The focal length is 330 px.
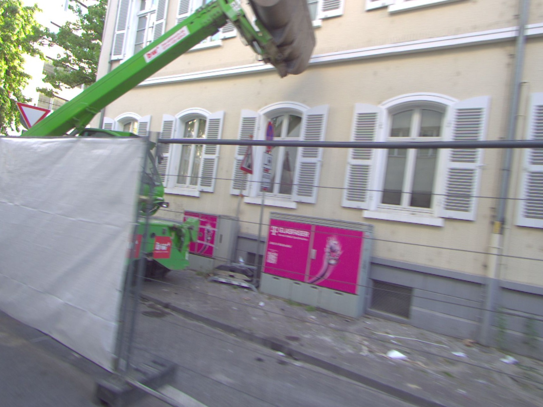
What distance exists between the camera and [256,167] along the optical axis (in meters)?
7.95

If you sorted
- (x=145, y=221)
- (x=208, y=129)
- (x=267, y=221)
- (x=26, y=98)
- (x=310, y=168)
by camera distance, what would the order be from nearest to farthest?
1. (x=145, y=221)
2. (x=310, y=168)
3. (x=267, y=221)
4. (x=208, y=129)
5. (x=26, y=98)

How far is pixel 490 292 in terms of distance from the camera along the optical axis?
5194mm

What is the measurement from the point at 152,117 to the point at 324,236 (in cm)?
672

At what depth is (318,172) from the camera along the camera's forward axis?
7.00 meters

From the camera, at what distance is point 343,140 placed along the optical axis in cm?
685

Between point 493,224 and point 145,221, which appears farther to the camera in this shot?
point 493,224

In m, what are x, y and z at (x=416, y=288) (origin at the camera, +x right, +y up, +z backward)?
(2.53, -1.43, -5.78)

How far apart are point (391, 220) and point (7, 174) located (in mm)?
5638

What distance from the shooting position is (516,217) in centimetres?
524

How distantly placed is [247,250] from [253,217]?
739 mm

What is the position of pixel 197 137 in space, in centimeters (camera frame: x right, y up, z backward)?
(-206, 176, -934)

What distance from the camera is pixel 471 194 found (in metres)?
5.57

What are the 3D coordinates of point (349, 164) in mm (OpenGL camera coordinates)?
(1547, 752, -6699)

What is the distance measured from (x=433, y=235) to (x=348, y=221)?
1.54 m

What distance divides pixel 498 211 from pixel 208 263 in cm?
578

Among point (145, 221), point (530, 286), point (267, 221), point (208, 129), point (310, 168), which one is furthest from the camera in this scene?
point (208, 129)

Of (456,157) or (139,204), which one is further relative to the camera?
(456,157)

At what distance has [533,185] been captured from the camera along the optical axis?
16.8 feet

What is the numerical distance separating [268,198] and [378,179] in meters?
2.57

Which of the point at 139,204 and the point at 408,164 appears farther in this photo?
the point at 408,164

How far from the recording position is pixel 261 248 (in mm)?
7528

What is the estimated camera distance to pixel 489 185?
543cm
